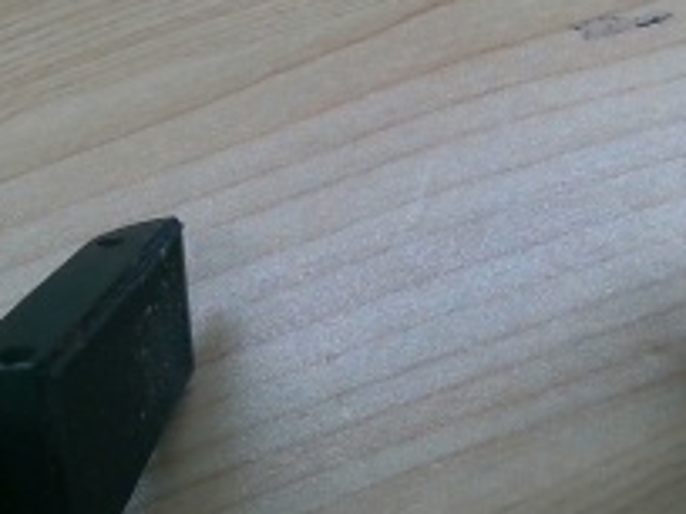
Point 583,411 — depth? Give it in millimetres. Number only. 103
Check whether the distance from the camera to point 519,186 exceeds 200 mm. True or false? False
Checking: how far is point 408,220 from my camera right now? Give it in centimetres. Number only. 11.6
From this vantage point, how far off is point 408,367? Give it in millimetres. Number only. 107
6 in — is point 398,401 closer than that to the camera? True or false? True
